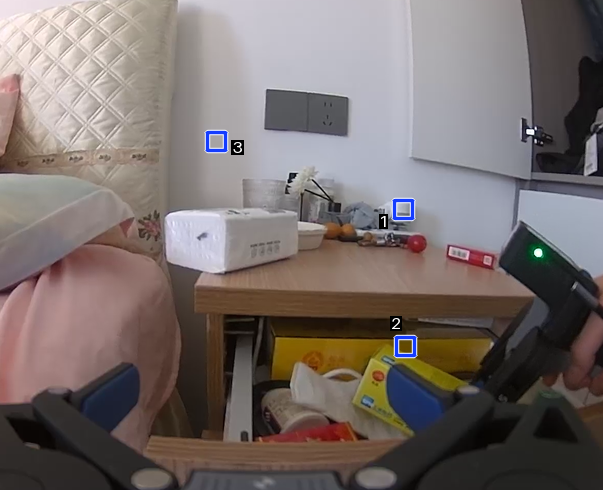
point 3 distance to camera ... 72.2 cm.
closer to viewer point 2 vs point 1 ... Point 2.
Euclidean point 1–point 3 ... 39.2 cm.
